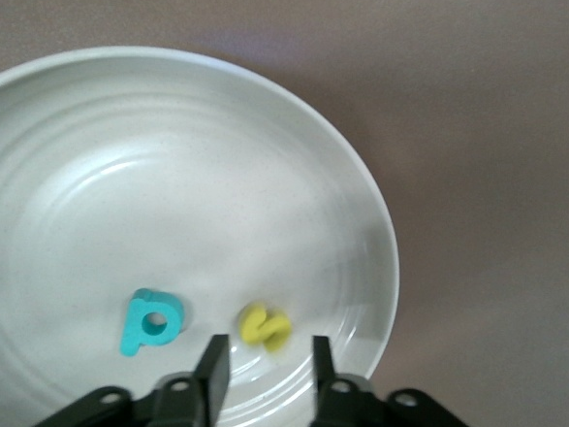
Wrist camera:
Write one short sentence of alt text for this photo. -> A black gripper reaches towards two small colourful pieces on a pale plate.
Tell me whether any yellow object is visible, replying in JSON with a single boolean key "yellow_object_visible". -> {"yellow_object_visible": true}
Could you tell me how far apart the point at (164, 76) and the beige plate near (178, 161) really are in cm? Round it. Tell me briefly. -> The distance is about 3 cm.
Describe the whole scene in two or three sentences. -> A round, off-white plate sits on a plain brownish-grey surface, with part of it cut off at the left and bottom of the photo. On it are a turquoise piece shaped like a letter P and a small, blurry yellow piece with a curvy shape. Two black gripper fingers reach in from the bottom edge.
